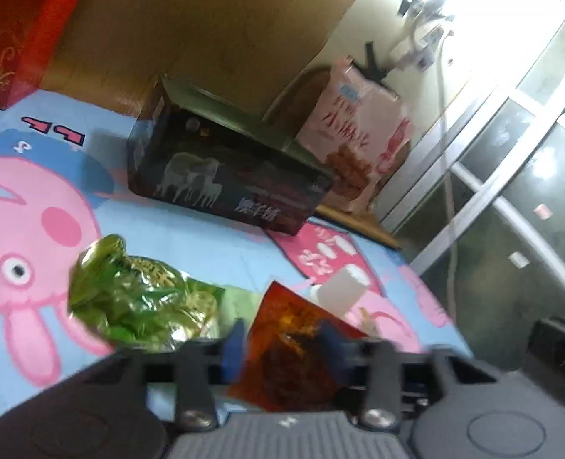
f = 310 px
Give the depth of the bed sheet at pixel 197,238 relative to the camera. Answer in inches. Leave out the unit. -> 9.9
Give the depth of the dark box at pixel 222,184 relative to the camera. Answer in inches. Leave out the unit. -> 11.0
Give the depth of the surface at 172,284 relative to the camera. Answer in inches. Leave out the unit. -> 7.0
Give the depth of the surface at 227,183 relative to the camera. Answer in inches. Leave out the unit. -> 11.1
